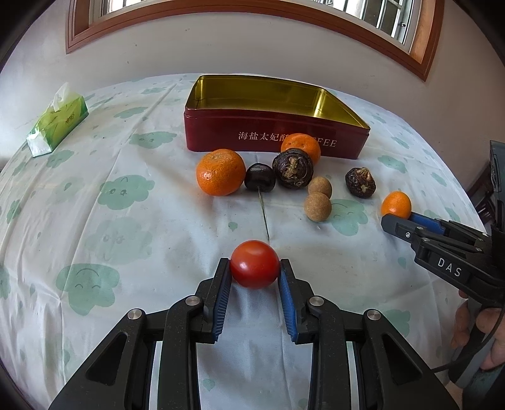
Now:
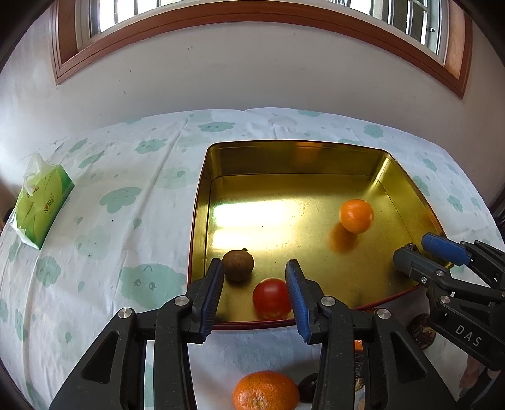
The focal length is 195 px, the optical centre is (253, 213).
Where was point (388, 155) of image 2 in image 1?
[325, 90]
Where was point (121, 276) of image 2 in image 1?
[129, 139]
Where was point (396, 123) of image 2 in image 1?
[358, 96]
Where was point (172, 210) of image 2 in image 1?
[170, 112]
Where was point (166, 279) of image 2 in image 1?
[163, 136]
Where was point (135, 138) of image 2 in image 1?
[139, 88]
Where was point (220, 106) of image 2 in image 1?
hidden
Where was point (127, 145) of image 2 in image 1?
[134, 91]
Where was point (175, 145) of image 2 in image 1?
[173, 89]
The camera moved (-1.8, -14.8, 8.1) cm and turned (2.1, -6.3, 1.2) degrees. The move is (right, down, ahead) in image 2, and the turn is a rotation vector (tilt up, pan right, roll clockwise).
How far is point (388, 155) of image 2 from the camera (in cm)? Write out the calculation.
Match in image 1: (325, 90)
Lens distortion: too large to triangulate
Depth by eye ~ 20.6 cm
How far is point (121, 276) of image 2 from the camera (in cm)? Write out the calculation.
Match in image 1: (129, 139)
Lens distortion: too large to triangulate
Depth by eye ~ 14.7 cm
